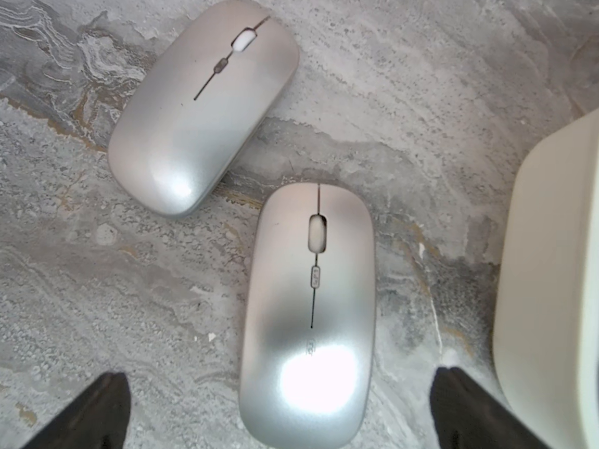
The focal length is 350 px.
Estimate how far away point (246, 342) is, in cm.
14.8
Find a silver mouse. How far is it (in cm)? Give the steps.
Location: (214, 81)
Opposite edges: (133, 196), (266, 10)
Apparent size = sqrt((266 - 133)**2 + (196 - 10)**2) = 229 px
Actual size ~ 10.8 cm
Depth = focal length * actual size / apparent size = 350 * 10.8 / 229 = 16.5 cm
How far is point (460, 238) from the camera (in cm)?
17.7
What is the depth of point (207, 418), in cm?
16.0
